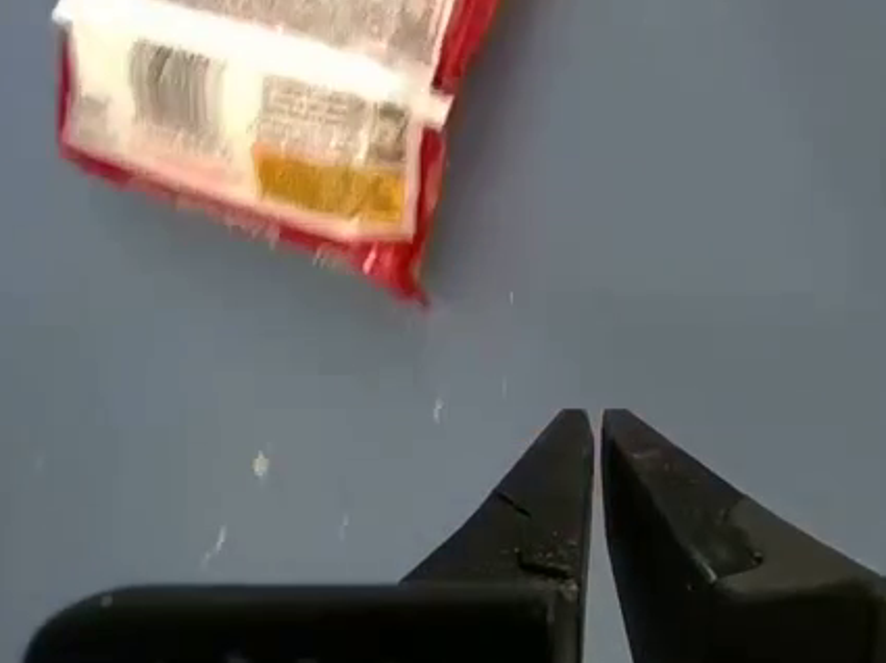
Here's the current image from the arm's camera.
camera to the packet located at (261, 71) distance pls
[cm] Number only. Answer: 16
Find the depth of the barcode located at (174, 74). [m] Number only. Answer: 0.17
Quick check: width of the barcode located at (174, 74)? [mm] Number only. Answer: 20
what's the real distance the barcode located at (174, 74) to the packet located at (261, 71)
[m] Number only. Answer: 0.03
